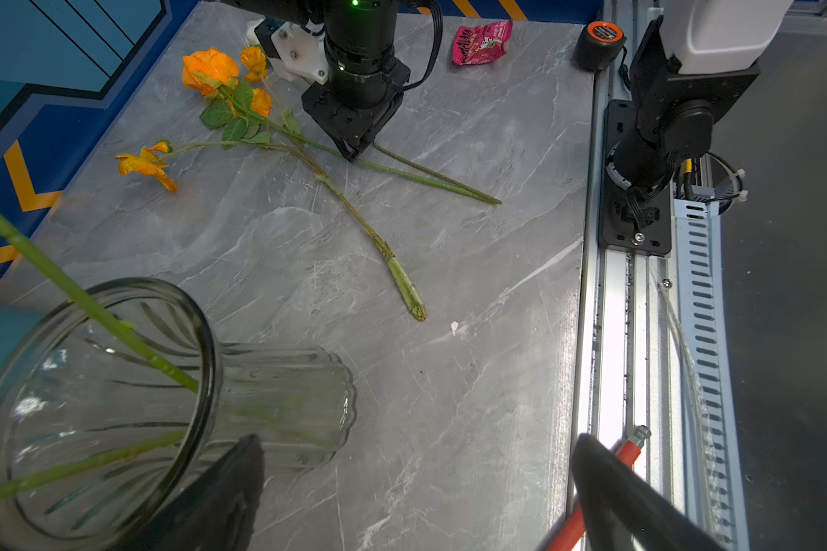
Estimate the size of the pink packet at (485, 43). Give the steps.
Real span ≈ 7.8 cm
Opposite edges: (452, 48), (507, 40)
Span in pixels = √((507 − 452)² + (48 − 40)²) = 56 px
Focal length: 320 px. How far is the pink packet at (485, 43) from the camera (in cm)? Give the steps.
Distance from the camera = focal length × real span / span in pixels = 320 × 7.8 / 56 = 44.6 cm
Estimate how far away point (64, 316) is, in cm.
14.2
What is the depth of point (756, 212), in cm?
35.0
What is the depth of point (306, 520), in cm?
28.8
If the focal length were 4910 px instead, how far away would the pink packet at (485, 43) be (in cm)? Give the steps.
Distance from the camera = focal length × real span / span in pixels = 4910 × 7.8 / 56 = 683.9 cm
